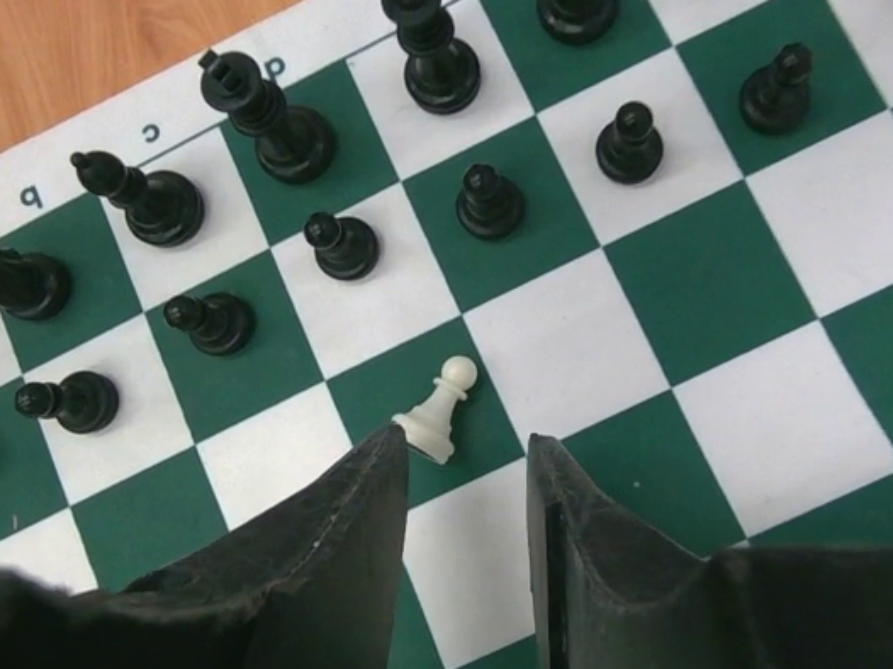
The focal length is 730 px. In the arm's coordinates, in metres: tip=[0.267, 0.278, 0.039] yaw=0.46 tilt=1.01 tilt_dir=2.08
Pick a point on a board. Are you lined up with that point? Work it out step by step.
Board: pixel (853, 340)
Going straight down, the gripper lands at: (478, 446)
Offset right in the image ≈ 0.085 m
Offset up in the image ≈ 0.023 m
Image right, in the arm's axes = (cos(yaw), sin(yaw)) = (cos(0.46), sin(0.46)) = (0.896, 0.444)
Image up, in the arm's axes = (-sin(yaw), cos(yaw)) = (-0.444, 0.896)
Move = offset right × image right + offset up × image up = 0.085 × (0.896, 0.444) + 0.023 × (-0.444, 0.896) = (0.066, 0.058) m
Target = tip + move = (0.267, 0.278) + (0.066, 0.058) = (0.333, 0.336) m
Length of the move = √(0.066² + 0.058²) = 0.088 m
Lined up (within 0.02 m)? 0.088 ≥ 0.02, so no
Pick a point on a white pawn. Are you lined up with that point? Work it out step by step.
White pawn: pixel (423, 421)
Going straight down, the gripper lands at: (478, 446)
Offset right in the image ≈ -0.013 m
Offset up in the image ≈ 0.005 m
Image right, in the arm's axes = (cos(yaw), sin(yaw)) = (cos(0.46), sin(0.46)) = (0.896, 0.444)
Image up, in the arm's axes = (-sin(yaw), cos(yaw)) = (-0.444, 0.896)
Move = offset right × image right + offset up × image up = -0.013 × (0.896, 0.444) + 0.005 × (-0.444, 0.896) = (-0.014, -0.001) m
Target = tip + move = (0.267, 0.278) + (-0.014, -0.001) = (0.253, 0.277) m
Length of the move = √((-0.014)² + (-0.001)²) = 0.014 m
Lined up (within 0.02 m)? 0.014 < 0.02, so yes
